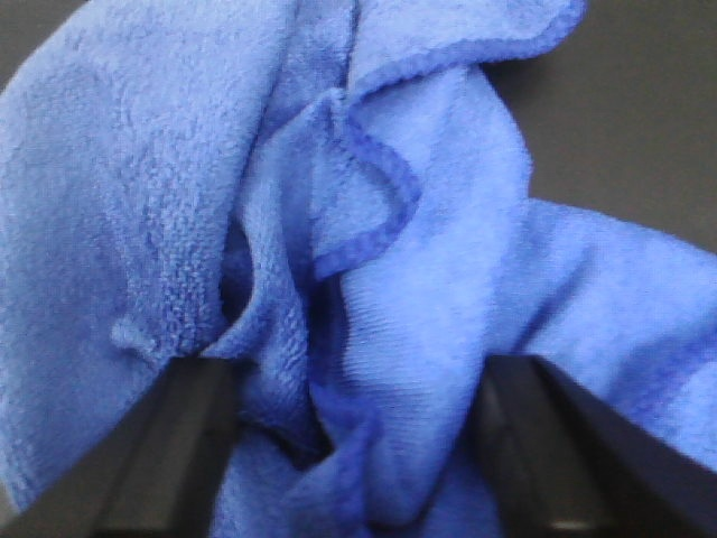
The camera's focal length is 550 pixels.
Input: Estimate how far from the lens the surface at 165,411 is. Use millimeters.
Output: 91
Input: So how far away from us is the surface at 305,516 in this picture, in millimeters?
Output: 101
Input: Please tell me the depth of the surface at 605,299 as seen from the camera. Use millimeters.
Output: 120
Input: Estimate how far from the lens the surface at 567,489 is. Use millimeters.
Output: 79
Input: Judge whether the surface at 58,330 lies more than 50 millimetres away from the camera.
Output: yes
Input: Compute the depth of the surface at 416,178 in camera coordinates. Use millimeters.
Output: 114
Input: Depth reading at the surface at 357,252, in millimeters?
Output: 112
